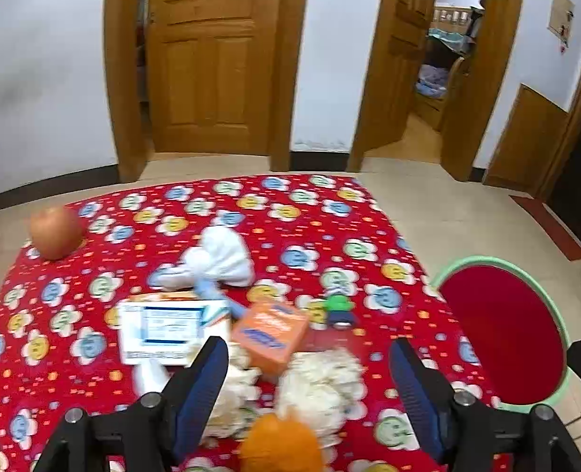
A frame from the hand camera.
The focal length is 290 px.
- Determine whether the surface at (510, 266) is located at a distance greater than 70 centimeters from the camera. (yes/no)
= no
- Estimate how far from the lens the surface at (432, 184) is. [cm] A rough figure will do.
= 175
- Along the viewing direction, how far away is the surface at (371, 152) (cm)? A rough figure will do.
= 200
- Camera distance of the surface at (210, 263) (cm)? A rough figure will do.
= 25
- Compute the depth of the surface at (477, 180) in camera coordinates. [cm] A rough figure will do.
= 190
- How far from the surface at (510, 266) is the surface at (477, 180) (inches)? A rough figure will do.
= 77
